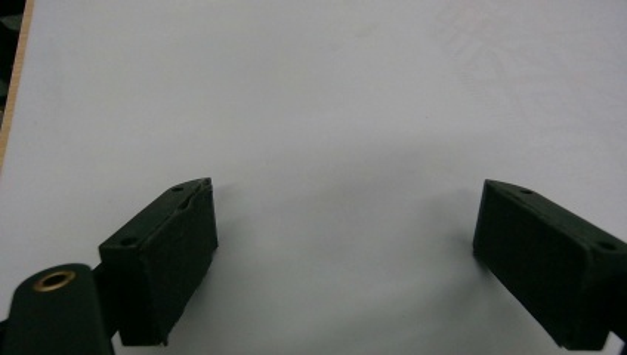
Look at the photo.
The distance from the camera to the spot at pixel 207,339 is 4 in.
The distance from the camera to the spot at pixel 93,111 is 5 in.
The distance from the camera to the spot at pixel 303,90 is 5 in.
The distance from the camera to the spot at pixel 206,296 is 4 in.
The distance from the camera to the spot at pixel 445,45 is 6 in.
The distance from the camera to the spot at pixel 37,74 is 6 in.
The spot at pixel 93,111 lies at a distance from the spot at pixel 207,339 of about 4 in.
